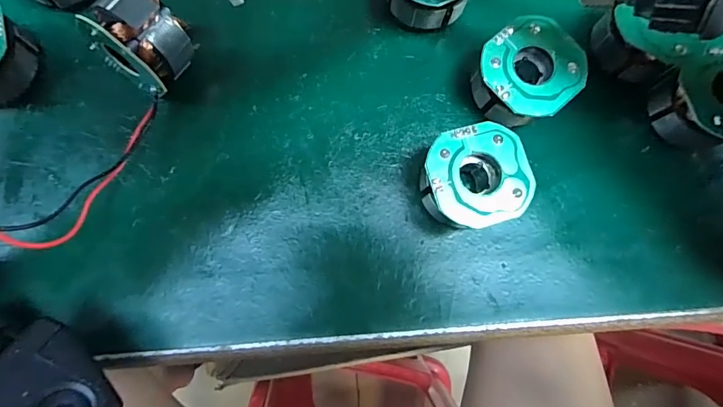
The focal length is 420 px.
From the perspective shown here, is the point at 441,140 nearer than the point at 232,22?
Yes

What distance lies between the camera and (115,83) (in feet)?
0.463

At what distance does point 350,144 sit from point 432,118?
3.1cm

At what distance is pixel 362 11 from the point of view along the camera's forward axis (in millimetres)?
155

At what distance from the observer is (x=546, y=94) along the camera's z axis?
13.2 cm

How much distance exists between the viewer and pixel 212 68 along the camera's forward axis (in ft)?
0.476

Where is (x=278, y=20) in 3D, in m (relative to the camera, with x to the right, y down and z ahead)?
(-0.030, -0.067, 0.153)

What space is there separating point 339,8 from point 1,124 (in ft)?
0.402

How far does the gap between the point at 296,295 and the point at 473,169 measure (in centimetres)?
6.8

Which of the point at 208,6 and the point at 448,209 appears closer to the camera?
the point at 448,209

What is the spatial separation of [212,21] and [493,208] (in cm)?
11.5

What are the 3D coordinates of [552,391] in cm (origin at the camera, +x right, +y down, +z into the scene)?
(16.1, 15.9, 37.0)

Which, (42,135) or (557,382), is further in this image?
(557,382)

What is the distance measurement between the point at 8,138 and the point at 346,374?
0.815 m

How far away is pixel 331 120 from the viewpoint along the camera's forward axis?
0.482 ft

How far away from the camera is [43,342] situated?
9.6cm

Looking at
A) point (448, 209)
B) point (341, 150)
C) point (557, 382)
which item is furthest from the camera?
point (557, 382)

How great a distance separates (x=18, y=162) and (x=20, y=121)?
0.014 meters

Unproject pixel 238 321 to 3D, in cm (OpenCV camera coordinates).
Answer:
(-3.9, 3.7, 13.3)

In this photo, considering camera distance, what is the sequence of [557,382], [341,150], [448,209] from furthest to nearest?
[557,382] → [341,150] → [448,209]

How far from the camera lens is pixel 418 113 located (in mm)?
150

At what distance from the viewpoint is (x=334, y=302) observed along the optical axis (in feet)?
0.442

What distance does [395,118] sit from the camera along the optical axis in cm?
14.8
